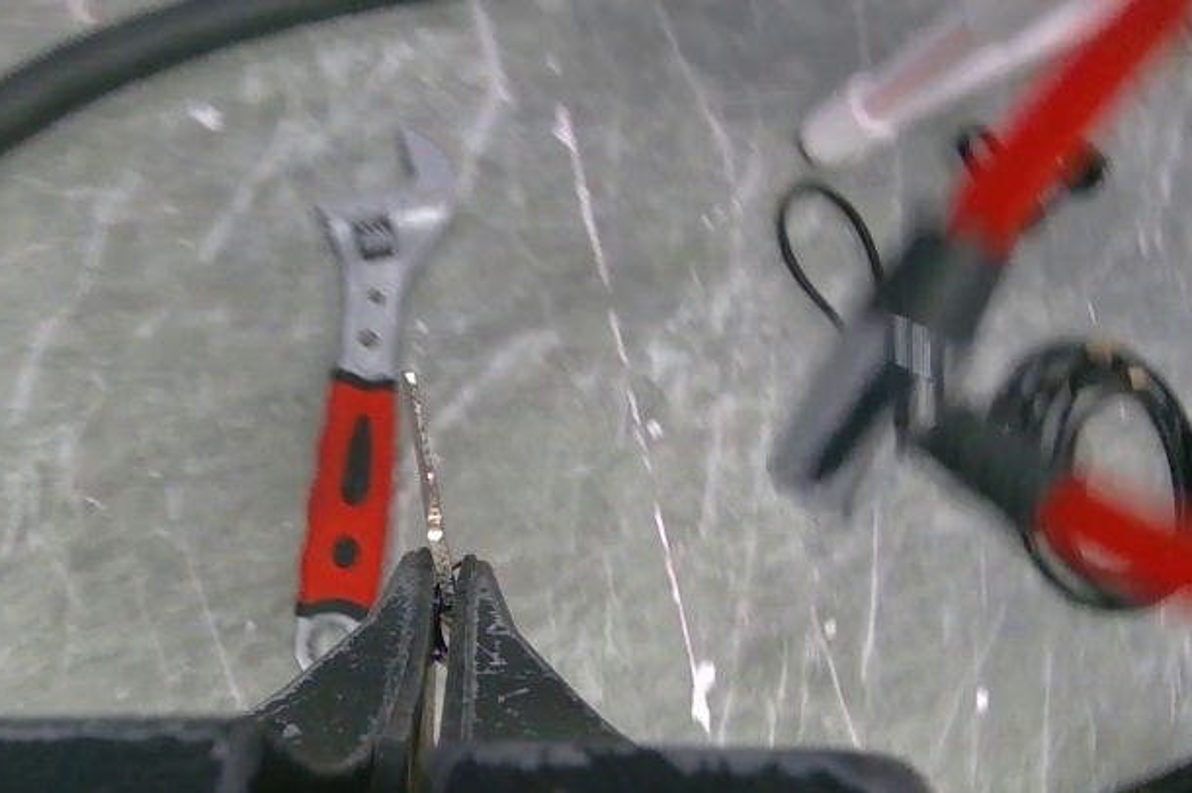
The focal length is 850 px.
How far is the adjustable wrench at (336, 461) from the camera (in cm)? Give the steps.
Actual size ≈ 25.2 cm
Edge pixels: (297, 660), (403, 129)
Size in pixels = √((403 − 297)² + (660 − 129)²) = 541 px
Distance from the camera = focal length × actual size ÷ size in pixels = 850 × 25.2 ÷ 541 = 39.6 cm
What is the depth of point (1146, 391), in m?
0.53
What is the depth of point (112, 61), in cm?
36.1
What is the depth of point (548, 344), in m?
0.42
